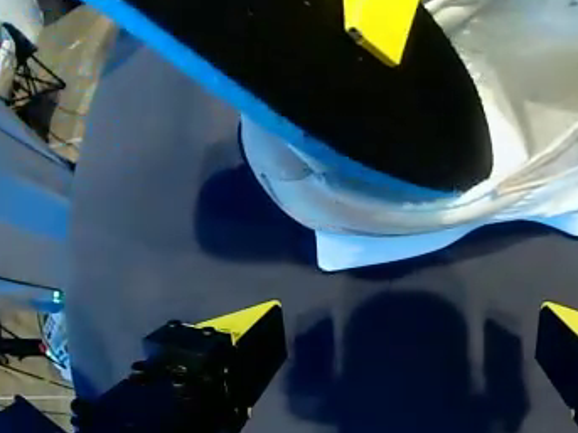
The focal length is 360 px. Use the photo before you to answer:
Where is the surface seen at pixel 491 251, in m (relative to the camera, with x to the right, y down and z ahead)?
(0.110, 0.022, 0.172)

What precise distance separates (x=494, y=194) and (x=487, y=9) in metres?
0.082

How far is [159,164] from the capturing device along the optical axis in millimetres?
261

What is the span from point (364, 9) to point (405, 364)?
0.568 feet

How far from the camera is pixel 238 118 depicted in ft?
0.806

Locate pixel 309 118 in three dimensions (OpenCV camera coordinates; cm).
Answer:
(0.3, -1.9, 6.7)

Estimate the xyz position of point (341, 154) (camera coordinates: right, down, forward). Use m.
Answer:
(0.011, -0.013, 0.072)

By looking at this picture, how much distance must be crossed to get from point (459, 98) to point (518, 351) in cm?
14.6

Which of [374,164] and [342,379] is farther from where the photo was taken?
[342,379]

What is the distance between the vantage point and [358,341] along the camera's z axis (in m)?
0.188

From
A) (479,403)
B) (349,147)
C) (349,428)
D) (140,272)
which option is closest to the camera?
(349,147)

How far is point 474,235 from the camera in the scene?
17.8 cm

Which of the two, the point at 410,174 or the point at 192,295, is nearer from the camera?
the point at 410,174

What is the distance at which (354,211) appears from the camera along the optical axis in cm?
11.9

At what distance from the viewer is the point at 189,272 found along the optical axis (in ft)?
0.760

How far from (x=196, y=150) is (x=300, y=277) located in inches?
4.69

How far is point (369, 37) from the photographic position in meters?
0.075

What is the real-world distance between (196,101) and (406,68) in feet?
0.697

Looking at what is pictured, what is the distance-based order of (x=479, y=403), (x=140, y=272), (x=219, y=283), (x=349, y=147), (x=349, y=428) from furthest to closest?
(x=140, y=272)
(x=219, y=283)
(x=349, y=428)
(x=479, y=403)
(x=349, y=147)

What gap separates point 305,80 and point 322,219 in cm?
7.1

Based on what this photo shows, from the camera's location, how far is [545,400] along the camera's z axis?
143 mm

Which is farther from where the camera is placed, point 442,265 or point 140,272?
point 140,272

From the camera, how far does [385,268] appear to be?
0.191 meters
